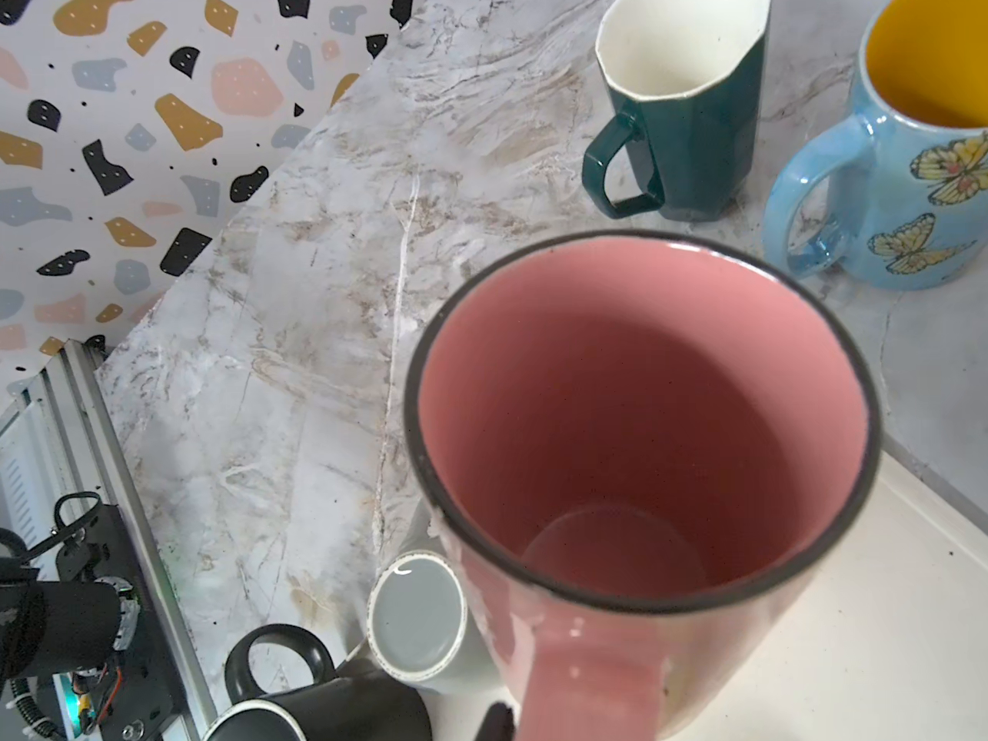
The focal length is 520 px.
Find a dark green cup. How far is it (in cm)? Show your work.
Position in the image: (682, 32)
Edge pixels: (608, 89), (758, 105)
Apparent size = √((758 − 608)² + (105 − 89)²) = 151 px
Actual size ≈ 7.8 cm
Distance = focal length × actual size ÷ apparent size = 520 × 7.8 ÷ 151 = 26.9 cm
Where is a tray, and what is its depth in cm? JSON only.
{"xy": [928, 696], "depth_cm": 24.5}
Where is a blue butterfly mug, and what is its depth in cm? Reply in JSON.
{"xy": [969, 94], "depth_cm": 24.7}
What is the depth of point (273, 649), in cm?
37.0
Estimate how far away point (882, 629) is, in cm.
25.8
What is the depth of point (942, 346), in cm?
28.3
